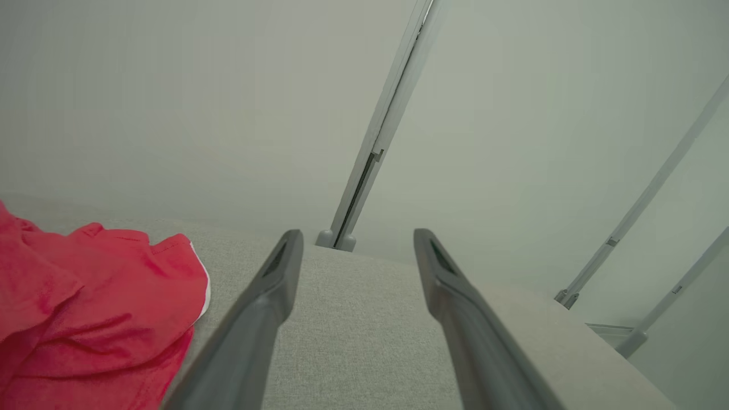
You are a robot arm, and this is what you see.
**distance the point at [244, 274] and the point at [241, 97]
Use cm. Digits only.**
43.1

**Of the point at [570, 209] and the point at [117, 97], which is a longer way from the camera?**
point at [570, 209]

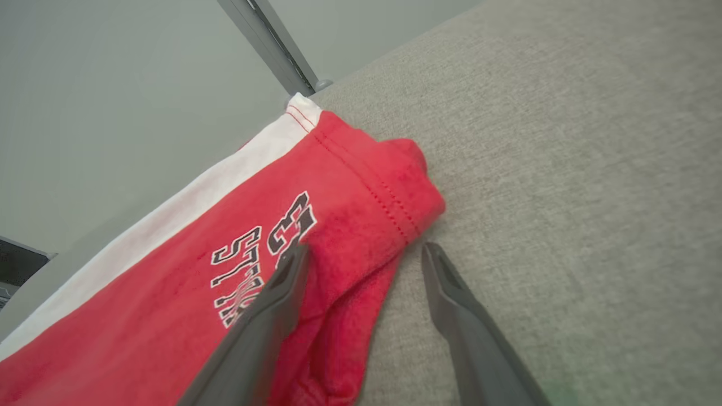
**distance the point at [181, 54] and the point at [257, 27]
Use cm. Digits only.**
13.9

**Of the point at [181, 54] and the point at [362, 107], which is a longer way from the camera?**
point at [181, 54]

